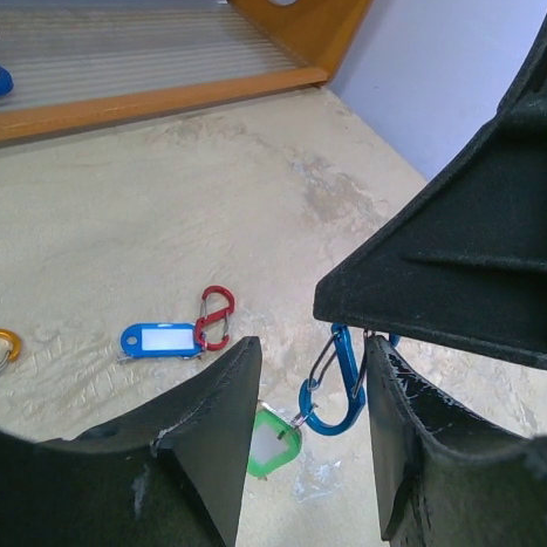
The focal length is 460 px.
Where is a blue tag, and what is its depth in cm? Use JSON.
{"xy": [143, 341], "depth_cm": 26.8}
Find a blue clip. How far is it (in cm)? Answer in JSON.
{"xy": [341, 336], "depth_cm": 15.3}
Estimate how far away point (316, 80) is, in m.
0.525
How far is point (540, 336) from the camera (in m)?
0.115
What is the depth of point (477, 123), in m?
0.514
